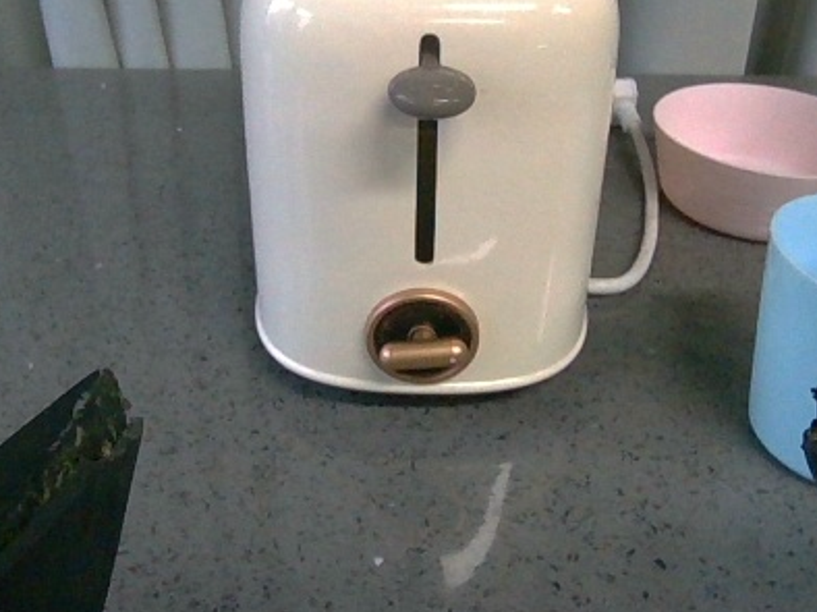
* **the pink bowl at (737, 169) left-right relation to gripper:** Right
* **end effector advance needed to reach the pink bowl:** 273 mm
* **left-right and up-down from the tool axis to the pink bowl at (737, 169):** Right 161 mm; down 112 mm
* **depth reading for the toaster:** 224 mm
